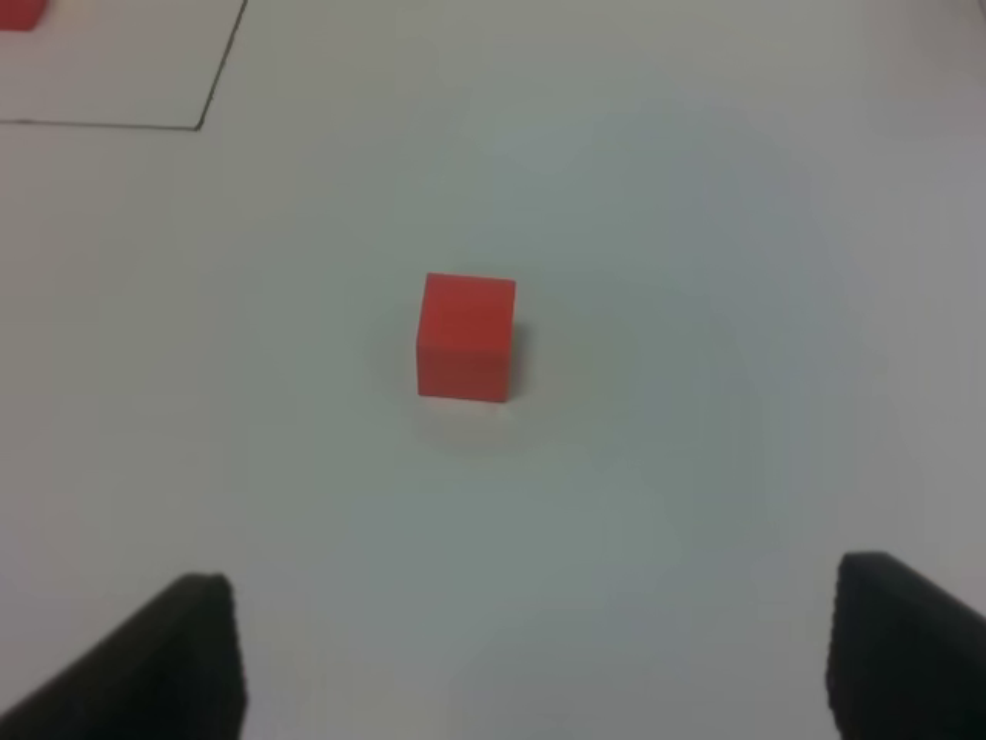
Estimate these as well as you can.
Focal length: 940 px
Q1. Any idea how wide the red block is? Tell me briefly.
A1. To grasp the red block, the gripper must open about 1.6in.

